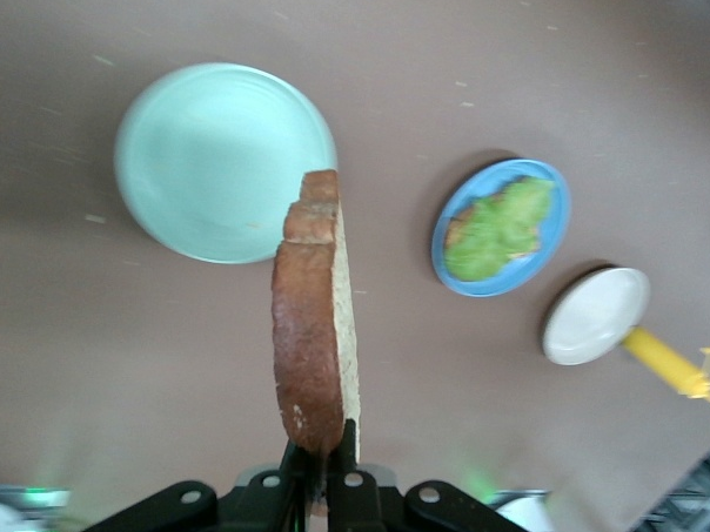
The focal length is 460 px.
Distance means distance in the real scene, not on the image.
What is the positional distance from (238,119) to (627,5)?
0.46 meters

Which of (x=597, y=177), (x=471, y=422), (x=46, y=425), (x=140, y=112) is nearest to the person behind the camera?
(x=140, y=112)

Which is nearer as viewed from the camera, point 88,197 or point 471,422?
point 88,197

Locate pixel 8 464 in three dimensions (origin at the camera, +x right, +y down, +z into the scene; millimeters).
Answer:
(-428, 246, 553)

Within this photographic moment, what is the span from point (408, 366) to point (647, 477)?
3.364 ft

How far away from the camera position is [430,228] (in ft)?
1.92

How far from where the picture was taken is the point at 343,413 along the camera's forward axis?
0.485ft

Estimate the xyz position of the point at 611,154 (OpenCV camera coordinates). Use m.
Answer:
(0.350, -0.152, 0.621)

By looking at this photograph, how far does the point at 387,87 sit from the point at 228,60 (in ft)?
0.53

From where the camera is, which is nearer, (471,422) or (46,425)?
(46,425)

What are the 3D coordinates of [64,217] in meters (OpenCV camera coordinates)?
(-0.282, -0.047, 0.436)

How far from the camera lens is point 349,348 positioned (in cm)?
18.5

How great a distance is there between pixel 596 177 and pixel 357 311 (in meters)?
0.38

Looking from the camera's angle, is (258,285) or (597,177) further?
(597,177)

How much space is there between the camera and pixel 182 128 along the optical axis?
42.6cm

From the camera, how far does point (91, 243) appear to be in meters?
0.46

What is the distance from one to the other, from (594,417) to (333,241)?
1.04 meters

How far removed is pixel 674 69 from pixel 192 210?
62.1 cm

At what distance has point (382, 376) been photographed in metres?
0.69

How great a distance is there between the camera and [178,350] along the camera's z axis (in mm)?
553

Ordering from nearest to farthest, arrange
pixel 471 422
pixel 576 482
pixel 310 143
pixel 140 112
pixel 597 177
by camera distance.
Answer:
pixel 140 112 < pixel 310 143 < pixel 597 177 < pixel 471 422 < pixel 576 482

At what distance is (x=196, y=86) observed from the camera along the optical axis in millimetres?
412

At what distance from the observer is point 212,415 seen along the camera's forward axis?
0.62 meters
